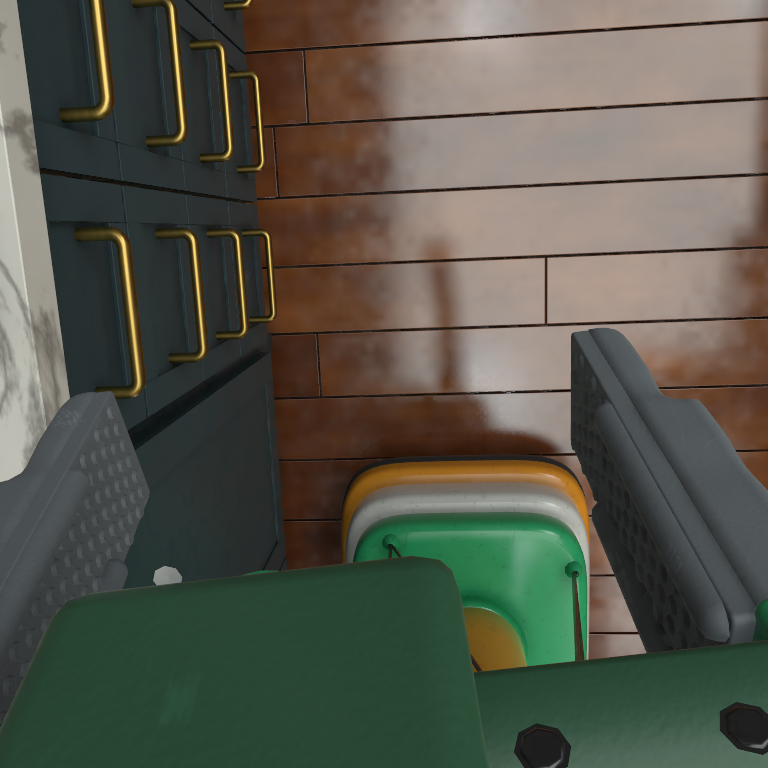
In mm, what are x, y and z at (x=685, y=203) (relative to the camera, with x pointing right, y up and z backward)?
(544, 325, -1319)

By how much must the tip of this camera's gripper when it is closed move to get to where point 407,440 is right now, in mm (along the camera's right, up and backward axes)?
(54, -105, -1288)

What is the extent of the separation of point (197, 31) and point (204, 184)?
7.78 inches

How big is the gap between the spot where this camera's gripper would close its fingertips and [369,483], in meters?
1.184

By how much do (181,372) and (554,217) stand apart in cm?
78.5

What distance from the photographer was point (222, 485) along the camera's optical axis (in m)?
1.026

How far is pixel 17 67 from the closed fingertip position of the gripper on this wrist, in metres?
0.481

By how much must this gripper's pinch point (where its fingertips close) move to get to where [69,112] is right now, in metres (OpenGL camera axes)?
(-0.253, 0.232, -0.447)

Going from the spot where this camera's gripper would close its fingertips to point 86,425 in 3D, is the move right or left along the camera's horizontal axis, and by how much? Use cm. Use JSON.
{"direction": "left", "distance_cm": 5.0}

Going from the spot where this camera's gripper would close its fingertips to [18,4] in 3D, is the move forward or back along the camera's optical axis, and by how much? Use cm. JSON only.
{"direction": "forward", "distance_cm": 38.4}

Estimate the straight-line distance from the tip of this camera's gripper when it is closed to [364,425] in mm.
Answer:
1290

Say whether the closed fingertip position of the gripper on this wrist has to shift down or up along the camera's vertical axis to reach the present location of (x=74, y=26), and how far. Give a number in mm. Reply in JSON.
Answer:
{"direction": "up", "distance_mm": 318}

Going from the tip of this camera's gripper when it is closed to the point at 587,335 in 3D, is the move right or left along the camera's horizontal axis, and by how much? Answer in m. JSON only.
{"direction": "right", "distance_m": 0.048}

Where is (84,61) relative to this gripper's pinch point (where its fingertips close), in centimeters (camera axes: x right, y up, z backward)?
(-26.0, 29.5, -49.5)

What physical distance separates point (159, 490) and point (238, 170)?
22.51 inches

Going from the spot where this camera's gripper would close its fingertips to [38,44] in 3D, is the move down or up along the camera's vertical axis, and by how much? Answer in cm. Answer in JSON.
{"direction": "up", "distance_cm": 27.5}

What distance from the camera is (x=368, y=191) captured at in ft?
4.439

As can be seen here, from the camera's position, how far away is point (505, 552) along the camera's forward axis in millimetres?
1161

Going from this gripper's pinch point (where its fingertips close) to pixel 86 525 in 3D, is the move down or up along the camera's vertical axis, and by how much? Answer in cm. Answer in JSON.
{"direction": "down", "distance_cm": 1.9}

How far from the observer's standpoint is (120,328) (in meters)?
0.702
